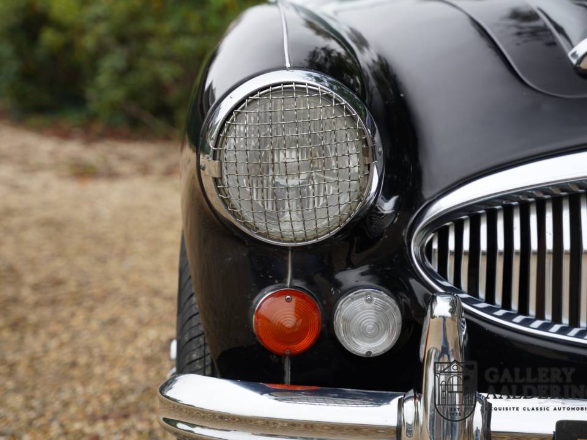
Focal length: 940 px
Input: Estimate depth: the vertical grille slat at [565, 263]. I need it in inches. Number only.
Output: 40.2
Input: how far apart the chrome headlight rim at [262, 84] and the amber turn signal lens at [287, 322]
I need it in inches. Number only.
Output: 10.1
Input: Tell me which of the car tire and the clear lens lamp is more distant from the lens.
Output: car tire
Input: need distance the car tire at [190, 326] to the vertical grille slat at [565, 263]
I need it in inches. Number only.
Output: 18.6
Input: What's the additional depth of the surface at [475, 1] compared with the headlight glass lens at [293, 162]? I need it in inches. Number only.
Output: 10.3
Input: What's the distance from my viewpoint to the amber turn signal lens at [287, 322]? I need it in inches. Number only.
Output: 40.4
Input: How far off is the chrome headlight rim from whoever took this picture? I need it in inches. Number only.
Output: 39.2
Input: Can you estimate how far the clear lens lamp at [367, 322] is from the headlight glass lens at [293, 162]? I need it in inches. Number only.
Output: 7.5
